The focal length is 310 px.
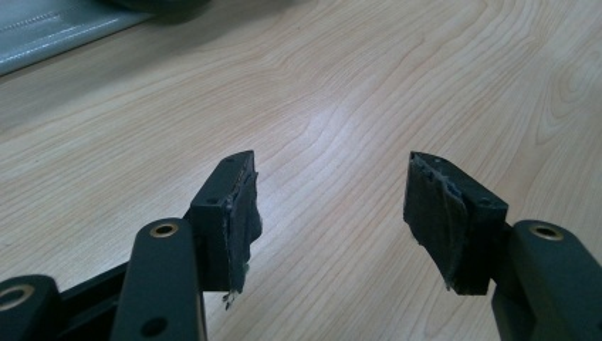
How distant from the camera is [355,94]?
22.6 cm

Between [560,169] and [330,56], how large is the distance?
0.198 meters

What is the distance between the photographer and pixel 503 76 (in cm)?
27.8

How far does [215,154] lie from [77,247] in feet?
0.261

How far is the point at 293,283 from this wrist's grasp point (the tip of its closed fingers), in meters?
0.071

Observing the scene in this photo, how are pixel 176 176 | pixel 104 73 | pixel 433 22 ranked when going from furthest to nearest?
1. pixel 433 22
2. pixel 104 73
3. pixel 176 176

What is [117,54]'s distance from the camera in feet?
0.648

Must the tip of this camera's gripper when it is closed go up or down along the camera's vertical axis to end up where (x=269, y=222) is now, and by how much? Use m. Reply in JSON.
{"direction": "down", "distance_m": 0.026}

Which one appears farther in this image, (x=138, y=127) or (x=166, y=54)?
(x=166, y=54)

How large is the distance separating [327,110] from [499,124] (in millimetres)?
144

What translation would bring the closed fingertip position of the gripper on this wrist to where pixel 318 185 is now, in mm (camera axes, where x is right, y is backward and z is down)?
(1, -72, 7)

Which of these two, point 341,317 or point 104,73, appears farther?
point 104,73

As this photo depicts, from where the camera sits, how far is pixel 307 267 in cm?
15.9

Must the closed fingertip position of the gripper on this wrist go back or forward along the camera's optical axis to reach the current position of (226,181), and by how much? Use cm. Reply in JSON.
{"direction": "back", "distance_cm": 2.9}

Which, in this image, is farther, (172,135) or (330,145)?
(330,145)

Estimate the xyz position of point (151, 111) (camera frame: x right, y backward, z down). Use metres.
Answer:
(-0.089, -0.183, -0.035)

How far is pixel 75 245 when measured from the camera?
14.1cm

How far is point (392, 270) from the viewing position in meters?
0.169

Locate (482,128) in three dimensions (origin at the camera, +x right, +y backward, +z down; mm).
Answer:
(141, -239, -33)

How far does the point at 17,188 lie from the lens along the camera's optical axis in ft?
0.484

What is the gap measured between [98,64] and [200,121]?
0.246ft

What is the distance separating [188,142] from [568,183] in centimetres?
27.3

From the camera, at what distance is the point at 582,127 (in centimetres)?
26.7

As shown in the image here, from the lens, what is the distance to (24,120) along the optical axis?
16.4cm

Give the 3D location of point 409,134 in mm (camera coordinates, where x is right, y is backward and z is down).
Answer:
(77, -219, -26)

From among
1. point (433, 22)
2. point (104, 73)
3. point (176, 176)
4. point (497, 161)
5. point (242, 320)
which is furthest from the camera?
point (433, 22)

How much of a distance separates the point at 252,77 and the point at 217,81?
2.4 centimetres
